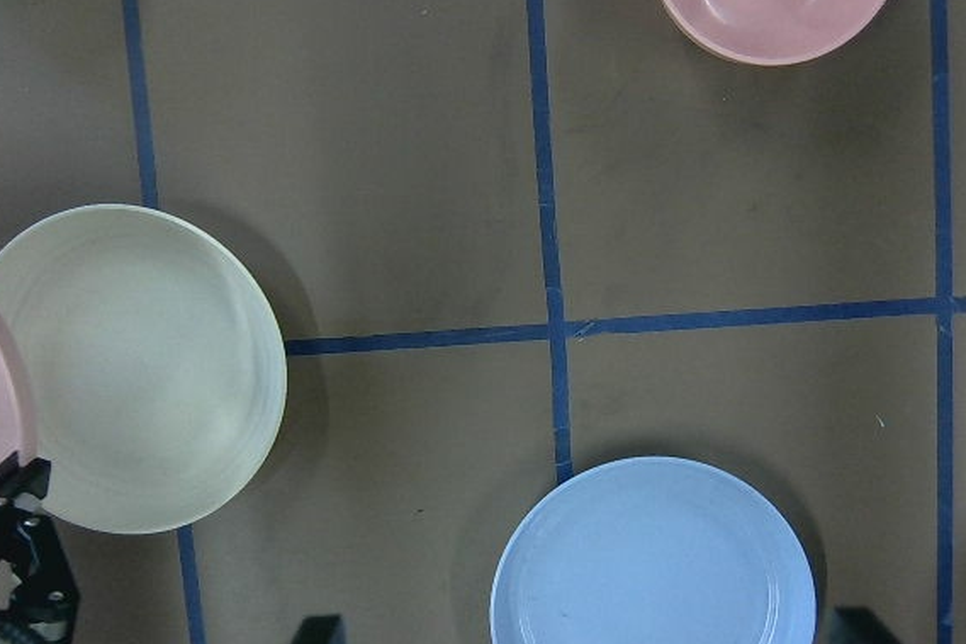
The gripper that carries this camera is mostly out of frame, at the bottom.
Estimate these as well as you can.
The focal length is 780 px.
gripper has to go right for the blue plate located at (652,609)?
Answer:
Yep.
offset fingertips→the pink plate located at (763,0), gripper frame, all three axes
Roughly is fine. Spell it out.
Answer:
Right: five inches, then up: nine inches, then forward: thirteen inches.
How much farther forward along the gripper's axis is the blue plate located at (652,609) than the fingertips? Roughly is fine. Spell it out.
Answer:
Thirteen inches.
